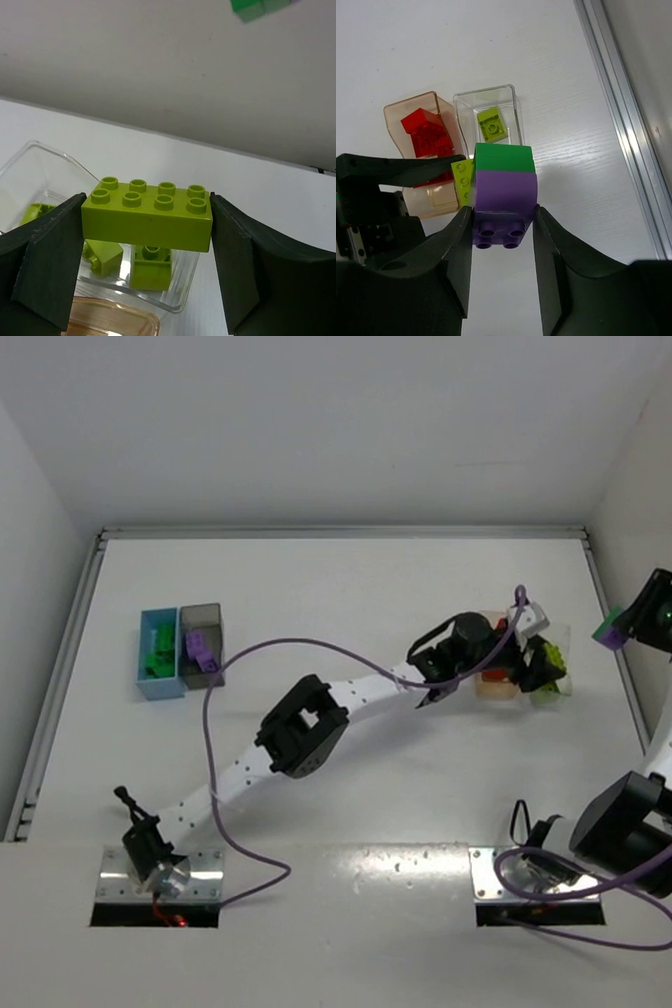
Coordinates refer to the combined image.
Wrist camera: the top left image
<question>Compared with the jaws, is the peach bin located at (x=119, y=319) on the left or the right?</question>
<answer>left</answer>
